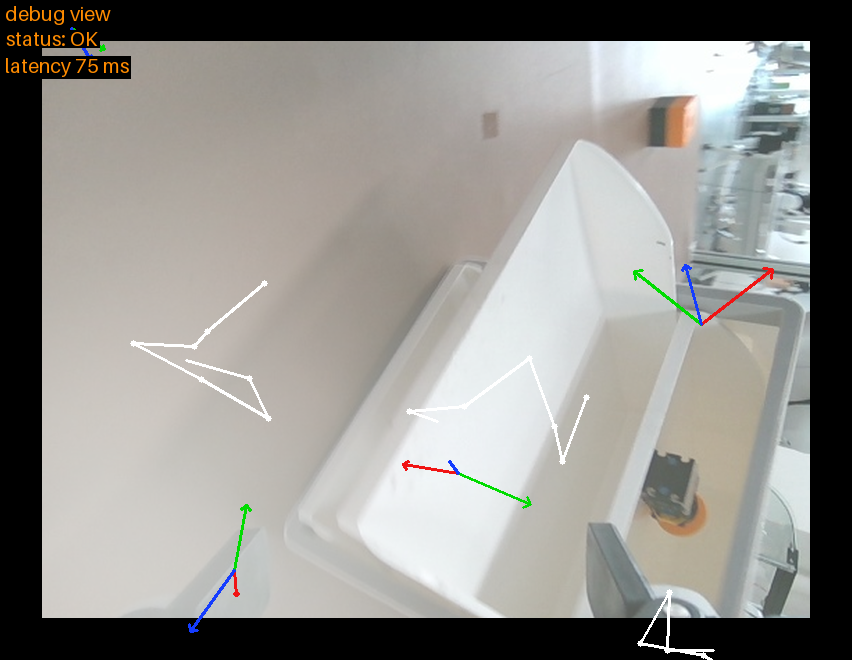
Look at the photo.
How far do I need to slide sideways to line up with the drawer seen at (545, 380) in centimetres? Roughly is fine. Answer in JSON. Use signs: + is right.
{"right_cm": 7}

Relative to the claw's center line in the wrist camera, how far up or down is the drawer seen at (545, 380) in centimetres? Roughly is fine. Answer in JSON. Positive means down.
{"down_cm": -1}

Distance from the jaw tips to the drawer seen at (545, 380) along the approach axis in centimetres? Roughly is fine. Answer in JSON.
{"value_cm": 21}

